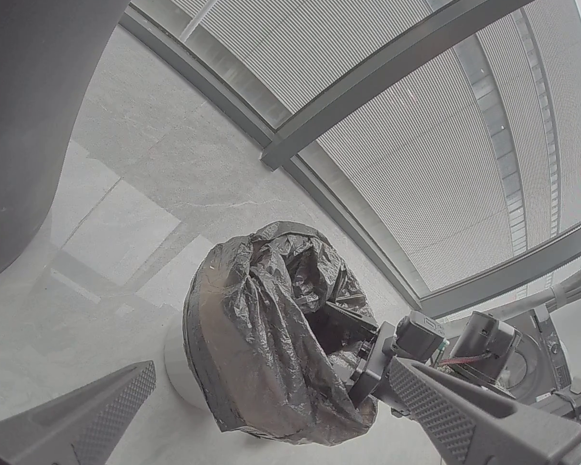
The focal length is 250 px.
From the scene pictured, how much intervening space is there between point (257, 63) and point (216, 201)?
0.534 m

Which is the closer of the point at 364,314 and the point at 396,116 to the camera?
the point at 364,314

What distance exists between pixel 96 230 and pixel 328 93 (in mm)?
730

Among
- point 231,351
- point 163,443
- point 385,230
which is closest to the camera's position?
point 231,351

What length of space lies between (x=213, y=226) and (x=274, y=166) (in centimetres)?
39.0

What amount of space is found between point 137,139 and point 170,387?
1.554 ft

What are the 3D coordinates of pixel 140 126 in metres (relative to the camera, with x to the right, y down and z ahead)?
(-0.326, -0.237, 0.466)

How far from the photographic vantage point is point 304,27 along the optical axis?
648 mm

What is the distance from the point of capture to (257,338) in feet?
0.555

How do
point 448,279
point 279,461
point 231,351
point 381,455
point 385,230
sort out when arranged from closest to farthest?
point 231,351
point 279,461
point 381,455
point 385,230
point 448,279

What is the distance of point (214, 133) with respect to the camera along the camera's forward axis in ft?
2.201

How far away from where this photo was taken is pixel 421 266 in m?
1.371

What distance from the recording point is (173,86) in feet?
2.039

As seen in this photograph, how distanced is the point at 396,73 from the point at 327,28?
0.874ft

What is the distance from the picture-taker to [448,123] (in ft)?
2.639

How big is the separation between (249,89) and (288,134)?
0.772 feet

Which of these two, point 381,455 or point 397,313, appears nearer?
point 381,455

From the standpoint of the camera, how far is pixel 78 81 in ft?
0.435

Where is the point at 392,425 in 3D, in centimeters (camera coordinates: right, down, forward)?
(36.8, 66.4, 69.5)

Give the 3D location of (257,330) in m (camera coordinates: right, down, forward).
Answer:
(-0.023, 0.071, 0.172)

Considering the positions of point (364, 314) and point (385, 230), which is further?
point (385, 230)

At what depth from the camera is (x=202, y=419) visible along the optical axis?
0.999 ft

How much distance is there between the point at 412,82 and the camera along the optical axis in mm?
726
